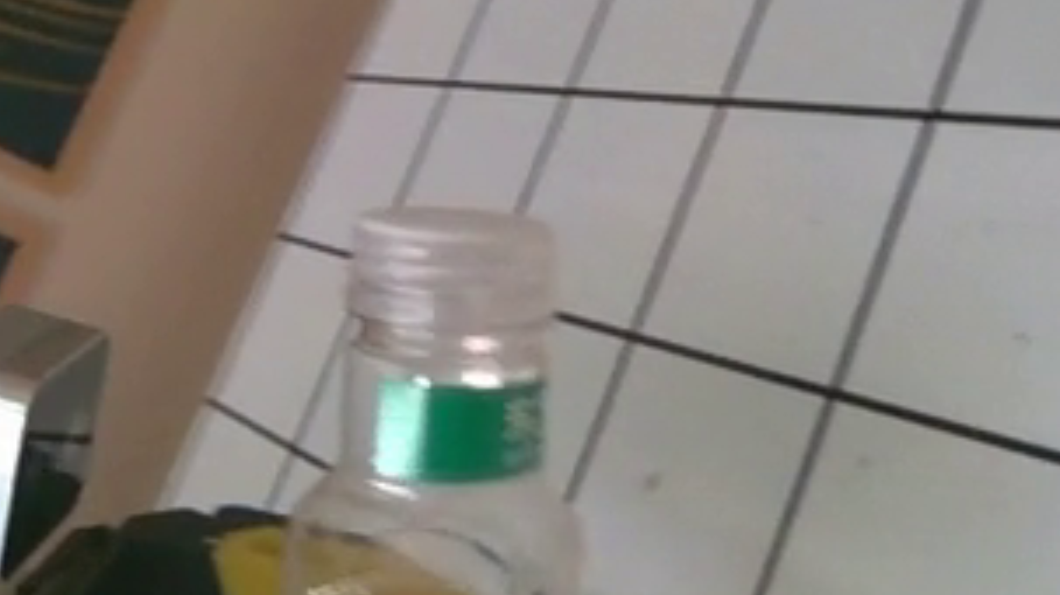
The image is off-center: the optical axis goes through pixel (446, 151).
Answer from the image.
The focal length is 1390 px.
What would the coordinates of the green label be in the camera's reference frame (x right, y up, z backward), in metres? Answer: (-0.002, -0.052, -0.257)
